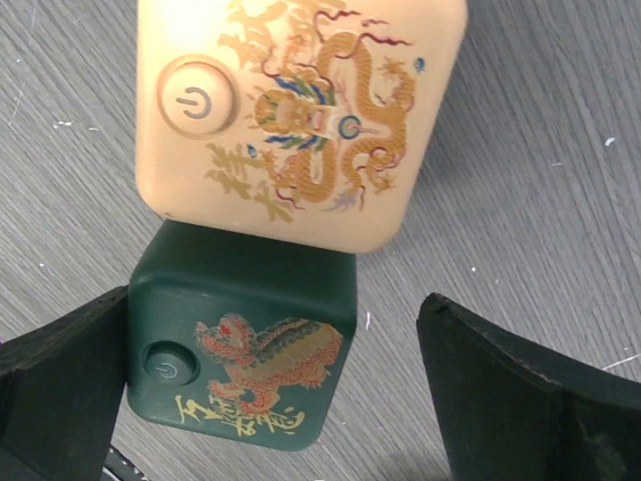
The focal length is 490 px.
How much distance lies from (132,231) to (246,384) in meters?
0.108

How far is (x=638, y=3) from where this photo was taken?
0.155 m

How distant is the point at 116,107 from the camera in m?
0.177

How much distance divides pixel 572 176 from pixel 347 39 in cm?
13.4

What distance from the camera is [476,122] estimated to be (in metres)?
0.175

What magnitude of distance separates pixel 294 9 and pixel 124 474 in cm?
30.5

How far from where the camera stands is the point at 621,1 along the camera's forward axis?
0.507 ft

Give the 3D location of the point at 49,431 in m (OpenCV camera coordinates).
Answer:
(-0.054, 0.038, 0.093)

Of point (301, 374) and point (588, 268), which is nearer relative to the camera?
point (301, 374)

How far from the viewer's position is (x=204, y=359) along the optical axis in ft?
0.399

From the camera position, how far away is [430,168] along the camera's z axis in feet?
0.606

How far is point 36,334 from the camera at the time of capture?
4.00 inches

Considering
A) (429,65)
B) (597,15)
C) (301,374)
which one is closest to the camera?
(429,65)

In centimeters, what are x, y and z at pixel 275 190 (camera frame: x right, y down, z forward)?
(-0.9, -1.0, 9.6)

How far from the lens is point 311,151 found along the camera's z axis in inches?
3.63

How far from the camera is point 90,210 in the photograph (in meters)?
0.200

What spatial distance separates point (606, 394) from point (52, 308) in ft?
0.761

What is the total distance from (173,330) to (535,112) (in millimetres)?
139

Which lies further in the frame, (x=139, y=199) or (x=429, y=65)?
(x=139, y=199)

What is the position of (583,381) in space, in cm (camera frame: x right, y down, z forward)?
(4.1, 2.2, 8.0)

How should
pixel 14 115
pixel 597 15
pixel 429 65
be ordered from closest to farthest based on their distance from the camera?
pixel 429 65
pixel 597 15
pixel 14 115

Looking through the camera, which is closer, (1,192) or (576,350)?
(1,192)

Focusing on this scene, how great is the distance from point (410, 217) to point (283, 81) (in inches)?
4.69
